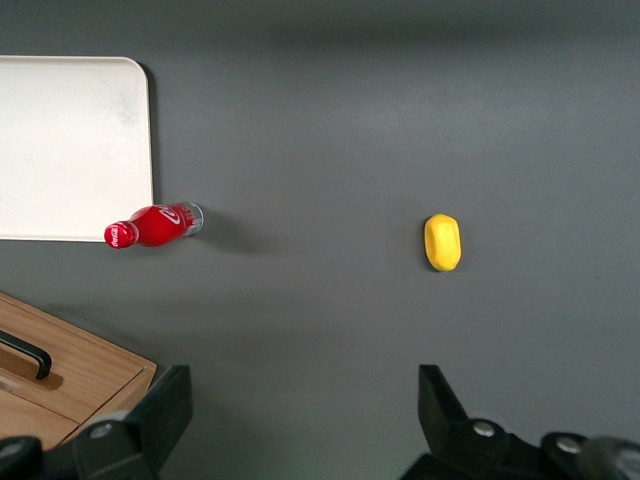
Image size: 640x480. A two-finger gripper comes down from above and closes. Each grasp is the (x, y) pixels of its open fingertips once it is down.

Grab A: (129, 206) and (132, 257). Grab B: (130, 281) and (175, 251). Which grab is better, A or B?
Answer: A

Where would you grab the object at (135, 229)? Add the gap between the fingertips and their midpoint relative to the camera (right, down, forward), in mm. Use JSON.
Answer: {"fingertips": [[134, 209], [145, 251]], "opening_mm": 49, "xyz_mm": [-208, -11, 434]}

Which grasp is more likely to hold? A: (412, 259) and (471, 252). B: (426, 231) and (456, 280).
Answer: A

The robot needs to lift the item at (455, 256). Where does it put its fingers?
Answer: [[418, 244], [462, 239]]

